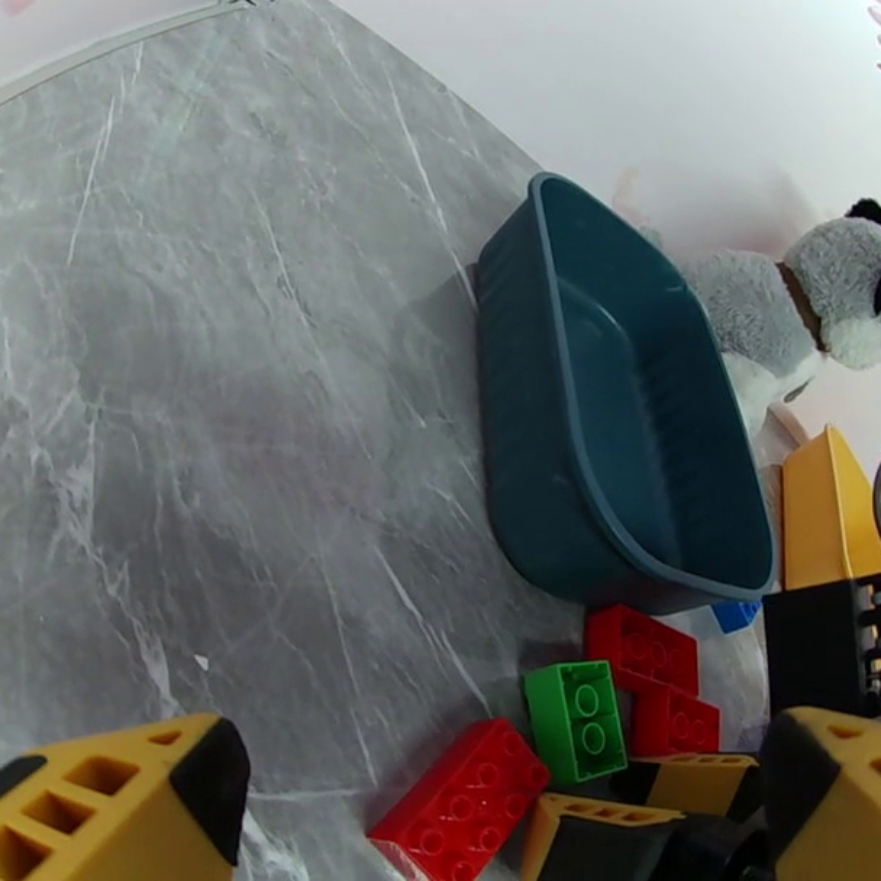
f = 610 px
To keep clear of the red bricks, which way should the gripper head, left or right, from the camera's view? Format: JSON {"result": "left"}
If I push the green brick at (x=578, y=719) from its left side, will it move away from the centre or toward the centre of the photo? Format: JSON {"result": "away from the centre"}
